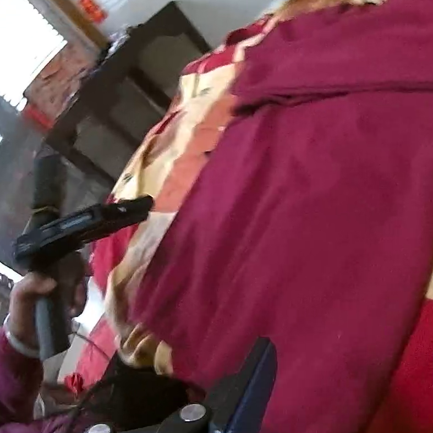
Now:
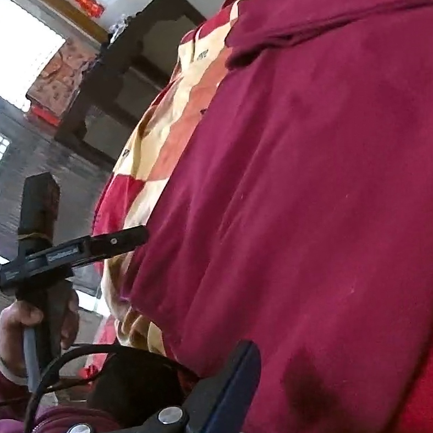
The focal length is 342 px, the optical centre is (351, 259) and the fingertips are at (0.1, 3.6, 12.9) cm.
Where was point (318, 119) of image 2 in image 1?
[313, 188]
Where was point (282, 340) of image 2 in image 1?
[284, 371]
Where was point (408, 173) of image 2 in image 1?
[382, 250]
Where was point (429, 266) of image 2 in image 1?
[391, 324]
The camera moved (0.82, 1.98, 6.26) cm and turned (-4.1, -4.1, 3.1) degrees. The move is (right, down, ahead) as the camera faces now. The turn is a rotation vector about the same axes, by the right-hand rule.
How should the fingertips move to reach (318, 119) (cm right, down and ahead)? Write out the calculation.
In image 1: (313, 188)
Lens distortion: too large to triangulate
Depth ≈ 23.5 cm
Right of the camera ≈ -2.4 cm
Down from the camera ≈ -10.2 cm
From the fingertips = (right, down, depth) - fingertips = (-2.4, -10.2, 23.5) - (0.1, 3.6, 12.9) = (-2.5, -13.8, 10.6) cm
Between the fingers? no
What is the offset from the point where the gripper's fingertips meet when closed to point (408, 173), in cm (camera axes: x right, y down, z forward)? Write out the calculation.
In image 1: (382, 250)
Lens distortion: too large to triangulate
Depth ≈ 17.2 cm
Right of the camera ≈ 3.0 cm
Down from the camera ≈ -4.5 cm
From the fingertips = (right, down, depth) - fingertips = (3.0, -4.5, 17.2) - (0.1, 3.6, 12.9) = (2.9, -8.1, 4.3) cm
Between the fingers? no
